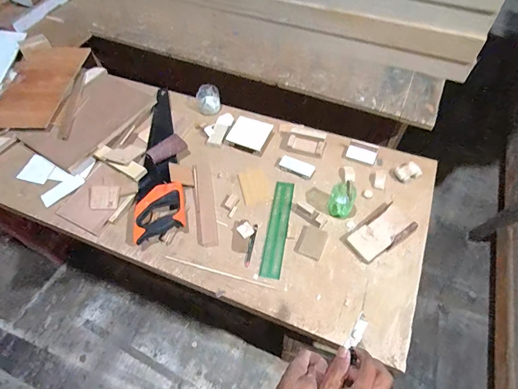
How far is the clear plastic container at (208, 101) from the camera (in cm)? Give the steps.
Edge pixels: (208, 83), (208, 115)
True size ~ 9.8 cm
Size in the image = 115 - 83 = 32 px
Focal length ~ 320 px
Distance from the camera = focal length * true size / size in the image = 320 * 9.8 / 32 = 98.0 cm
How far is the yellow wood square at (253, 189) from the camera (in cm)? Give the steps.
Edge pixels: (250, 169), (258, 202)
True size ~ 9.1 cm
Size in the image = sqrt((258 - 250)**2 + (202 - 169)**2) = 34 px
Distance from the camera = focal length * true size / size in the image = 320 * 9.1 / 34 = 85.6 cm
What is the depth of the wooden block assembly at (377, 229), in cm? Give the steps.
Edge pixels: (355, 253), (406, 214)
True size ~ 14.7 cm
Size in the image = sqrt((406 - 355)**2 + (253 - 214)**2) = 64 px
Distance from the camera = focal length * true size / size in the image = 320 * 14.7 / 64 = 73.5 cm
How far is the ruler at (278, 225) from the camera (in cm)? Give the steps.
Edge pixels: (286, 182), (268, 278)
True size ~ 23.3 cm
Size in the image = sqrt((286 - 268)**2 + (278 - 182)**2) = 98 px
Distance from the camera = focal length * true size / size in the image = 320 * 23.3 / 98 = 76.1 cm
